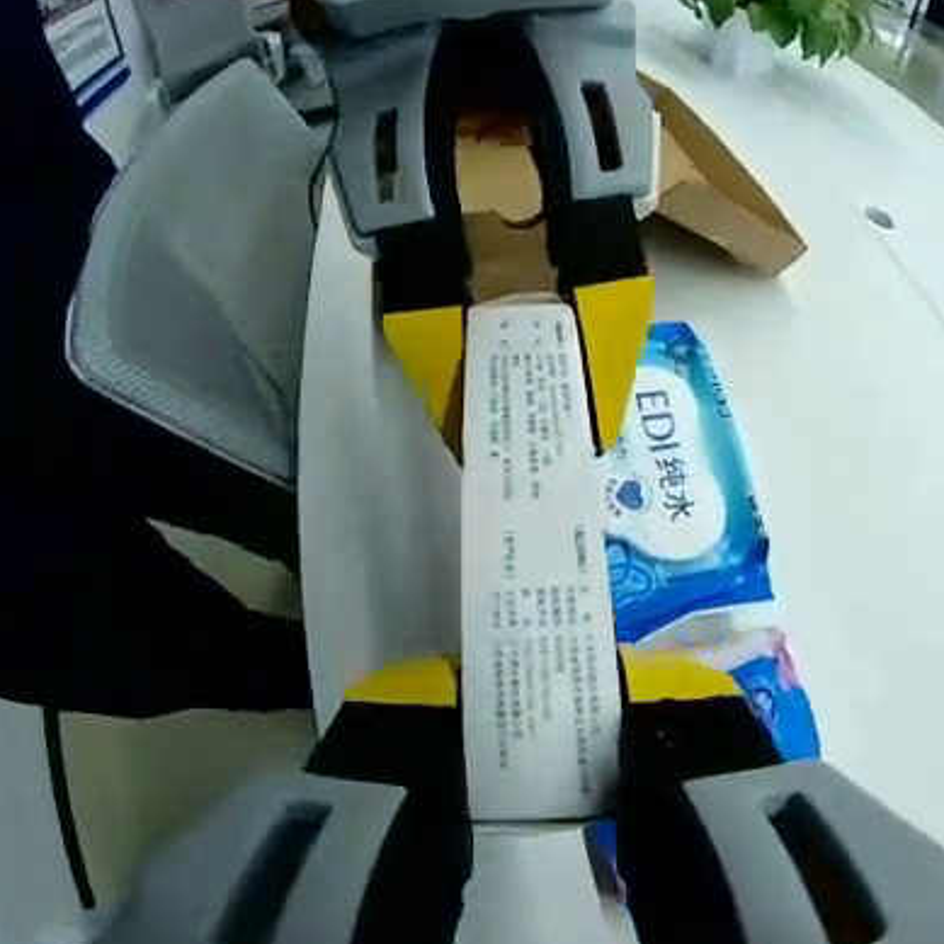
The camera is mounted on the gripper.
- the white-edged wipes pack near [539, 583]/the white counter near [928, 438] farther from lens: white counter
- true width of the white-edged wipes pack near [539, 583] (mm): 27
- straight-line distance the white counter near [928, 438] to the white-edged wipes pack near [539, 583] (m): 0.37
